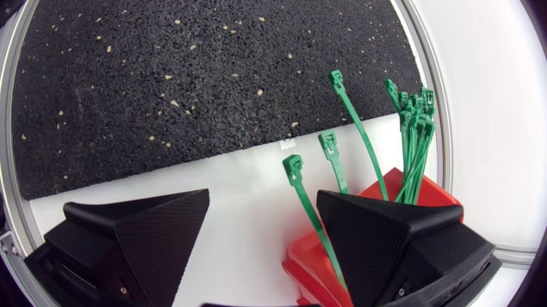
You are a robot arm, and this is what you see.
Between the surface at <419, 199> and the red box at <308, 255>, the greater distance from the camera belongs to the surface at <419, 199>.
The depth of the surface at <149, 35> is 11.4 cm.
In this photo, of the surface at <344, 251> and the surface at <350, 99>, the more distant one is the surface at <350, 99>.
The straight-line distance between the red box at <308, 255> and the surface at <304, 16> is 21.1 cm.
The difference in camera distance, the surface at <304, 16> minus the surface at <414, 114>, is 5.0 cm.
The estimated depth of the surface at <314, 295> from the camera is 10.6 cm.
